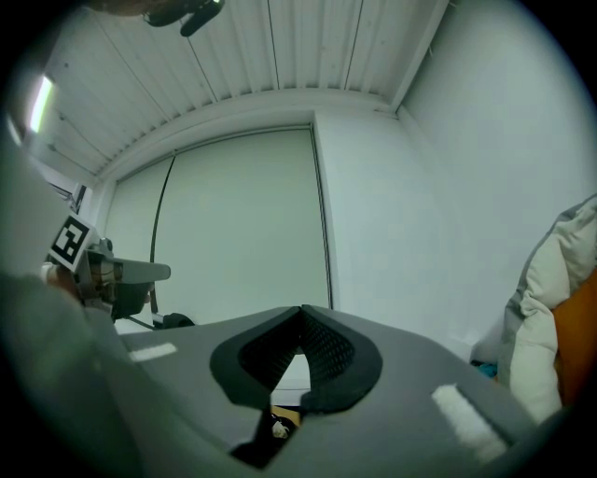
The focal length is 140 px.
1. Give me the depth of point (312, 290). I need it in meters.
0.970 meters
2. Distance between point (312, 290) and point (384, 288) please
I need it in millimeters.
492 millimeters
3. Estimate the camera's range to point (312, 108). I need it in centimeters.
115.2 centimeters
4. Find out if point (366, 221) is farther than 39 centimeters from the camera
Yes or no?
yes
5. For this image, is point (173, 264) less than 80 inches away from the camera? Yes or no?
yes
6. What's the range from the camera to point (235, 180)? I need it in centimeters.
118.9 centimeters
